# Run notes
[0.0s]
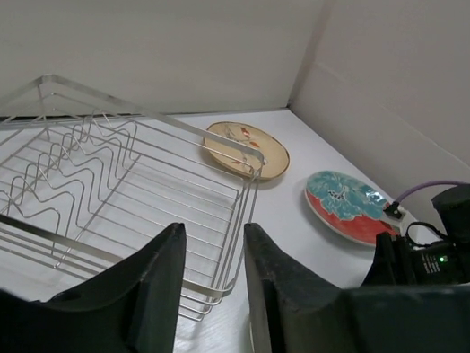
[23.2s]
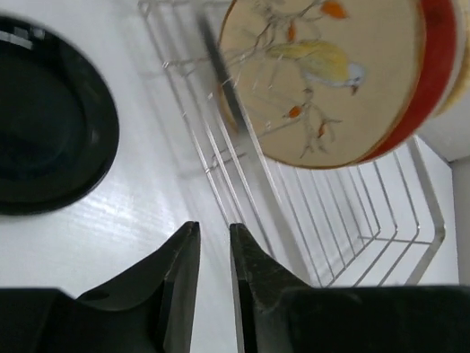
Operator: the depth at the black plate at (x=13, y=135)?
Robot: Its depth is about 9.8 in.
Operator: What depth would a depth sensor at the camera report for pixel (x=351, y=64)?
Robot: Around 12.6 in.
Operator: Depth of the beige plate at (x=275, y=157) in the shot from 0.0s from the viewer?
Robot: The camera is 31.2 in from the beige plate at (x=275, y=157) in the shot from 0.0s.
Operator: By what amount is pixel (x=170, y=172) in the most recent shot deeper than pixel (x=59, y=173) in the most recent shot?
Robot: By about 2.9 in.
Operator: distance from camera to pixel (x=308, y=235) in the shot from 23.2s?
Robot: Maybe 18.0 in.
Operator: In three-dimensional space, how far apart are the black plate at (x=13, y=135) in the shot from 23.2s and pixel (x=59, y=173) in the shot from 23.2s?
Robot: Roughly 1.6 in in a straight line.
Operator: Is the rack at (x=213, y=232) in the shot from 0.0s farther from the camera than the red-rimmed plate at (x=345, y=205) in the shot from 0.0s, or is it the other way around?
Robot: Farther: the red-rimmed plate
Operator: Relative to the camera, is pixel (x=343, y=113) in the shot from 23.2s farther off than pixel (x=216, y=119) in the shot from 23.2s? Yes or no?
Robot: no
